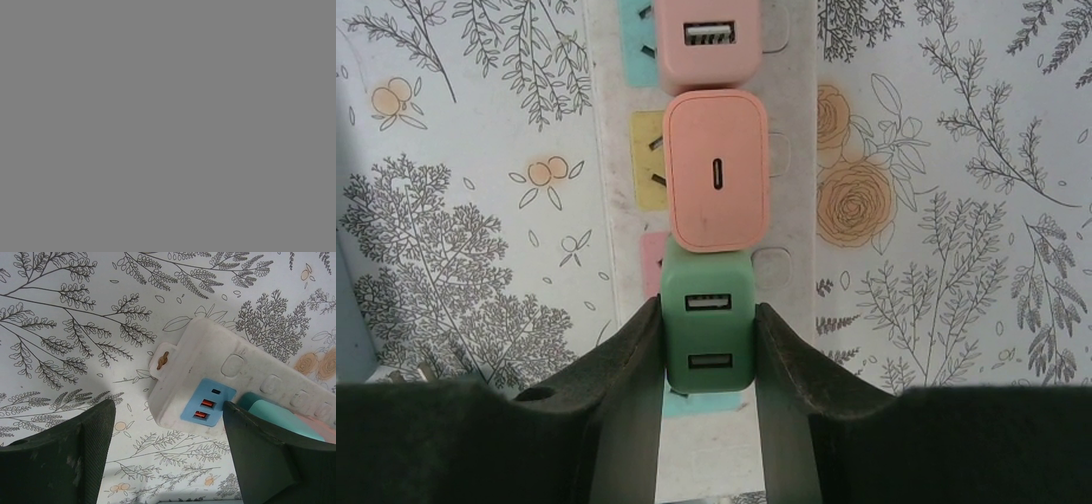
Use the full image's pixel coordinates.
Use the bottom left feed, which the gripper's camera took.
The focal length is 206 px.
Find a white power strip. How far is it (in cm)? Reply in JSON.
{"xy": [194, 362], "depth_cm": 12.6}
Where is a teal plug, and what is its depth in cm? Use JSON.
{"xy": [284, 415], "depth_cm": 13.8}
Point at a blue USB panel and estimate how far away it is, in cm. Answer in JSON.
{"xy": [206, 401], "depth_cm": 14.4}
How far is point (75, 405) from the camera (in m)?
0.145
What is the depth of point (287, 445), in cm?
6.8
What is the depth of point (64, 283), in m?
0.111
